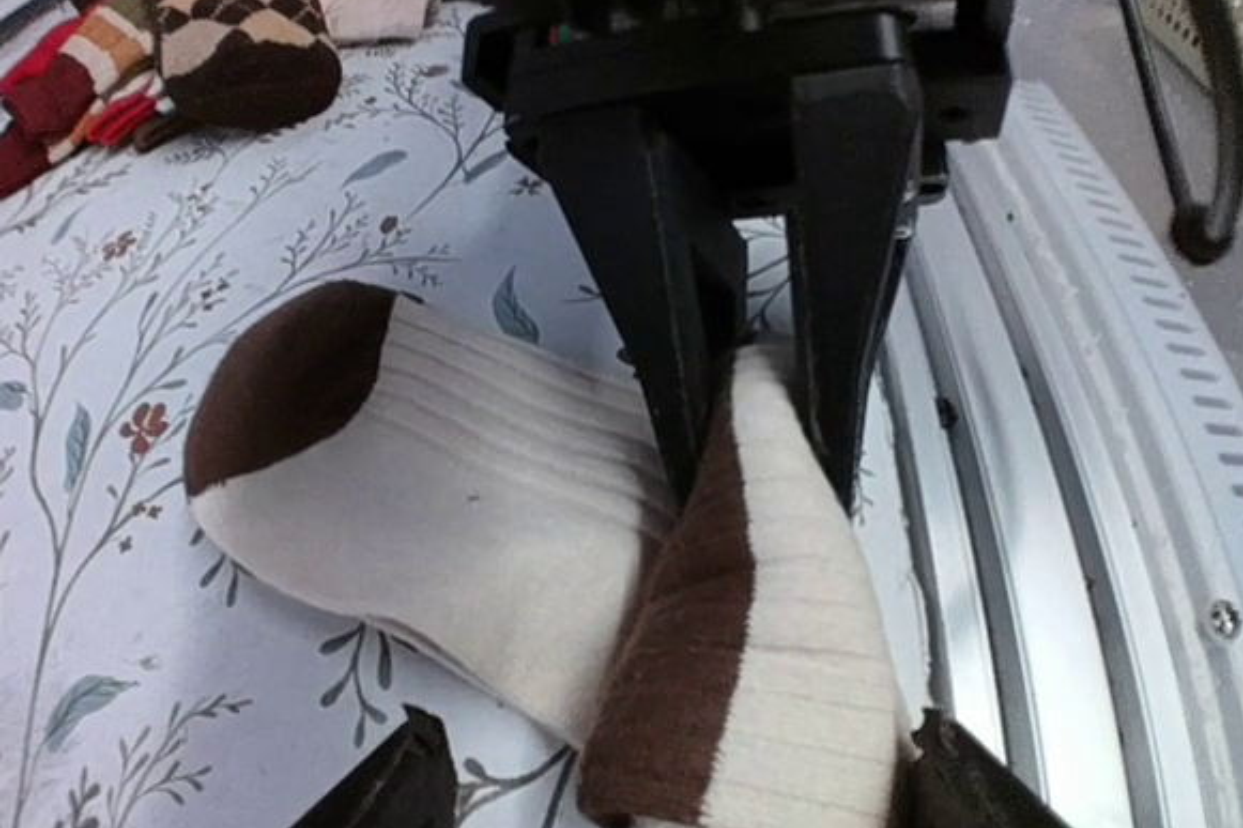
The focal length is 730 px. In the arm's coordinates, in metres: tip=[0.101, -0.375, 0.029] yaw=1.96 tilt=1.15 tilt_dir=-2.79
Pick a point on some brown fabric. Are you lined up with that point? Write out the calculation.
Brown fabric: pixel (292, 381)
Where the gripper would land, going straight down: (680, 760)
Offset right in the picture ≈ -0.083 m
Offset up in the picture ≈ 0.073 m
Picture right, in the arm's axes = (cos(yaw), sin(yaw)) = (cos(1.96), sin(1.96)) = (-0.379, 0.925)
Picture up, in the arm's axes = (-sin(yaw), cos(yaw)) = (-0.925, -0.379)
Move = offset right × picture right + offset up × picture up = -0.083 × (-0.379, 0.925) + 0.073 × (-0.925, -0.379) = (-0.036, -0.104) m
New position = tip + move = (0.101, -0.375) + (-0.036, -0.104) = (0.065, -0.479) m
Length of the move = √((-0.036)² + (-0.104)²) = 0.110 m
Lined up (within 0.02 m)? 0.110 ≥ 0.02, so no
